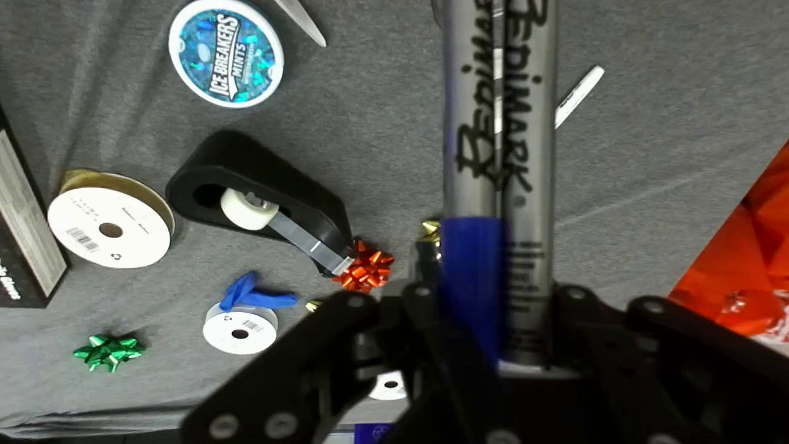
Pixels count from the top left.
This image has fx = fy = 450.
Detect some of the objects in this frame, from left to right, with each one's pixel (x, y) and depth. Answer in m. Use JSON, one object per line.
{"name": "gold ribbon spool", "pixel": [75, 179], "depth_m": 0.391}
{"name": "green gift bow", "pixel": [101, 350], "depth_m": 0.524}
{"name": "round mint container", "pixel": [225, 52], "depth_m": 0.318}
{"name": "black tape dispenser", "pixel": [230, 181], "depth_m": 0.340}
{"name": "red gift bow", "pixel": [370, 269], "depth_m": 0.488}
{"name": "white pen", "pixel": [569, 103], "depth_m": 0.381}

